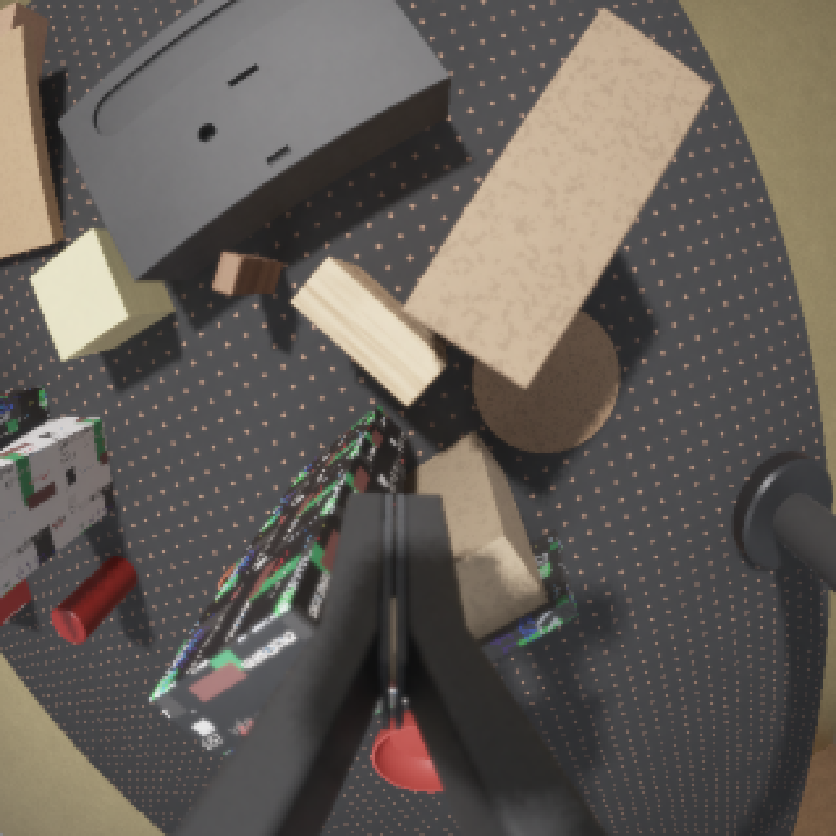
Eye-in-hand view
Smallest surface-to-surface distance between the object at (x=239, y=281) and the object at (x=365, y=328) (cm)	3.4
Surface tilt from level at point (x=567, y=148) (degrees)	0
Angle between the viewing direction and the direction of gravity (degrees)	14
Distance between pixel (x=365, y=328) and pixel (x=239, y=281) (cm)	7.4
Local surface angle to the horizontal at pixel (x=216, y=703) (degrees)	0
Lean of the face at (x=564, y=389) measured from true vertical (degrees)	90
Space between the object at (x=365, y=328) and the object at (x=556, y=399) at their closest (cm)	2.0
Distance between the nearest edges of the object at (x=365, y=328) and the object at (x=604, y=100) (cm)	0.9
